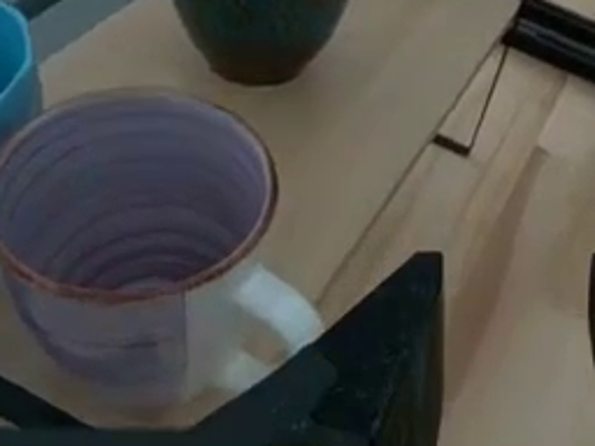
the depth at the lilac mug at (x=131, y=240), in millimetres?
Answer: It's 301 millimetres away.
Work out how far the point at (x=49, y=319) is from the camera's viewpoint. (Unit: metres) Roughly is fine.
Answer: Roughly 0.23 metres from the viewpoint.
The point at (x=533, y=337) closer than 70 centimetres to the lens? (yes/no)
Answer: yes
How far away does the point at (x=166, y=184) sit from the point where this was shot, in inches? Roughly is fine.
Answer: Its depth is about 11 inches.
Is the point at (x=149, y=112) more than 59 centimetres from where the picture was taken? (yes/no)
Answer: no
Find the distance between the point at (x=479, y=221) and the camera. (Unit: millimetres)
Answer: Looks like 567 millimetres.
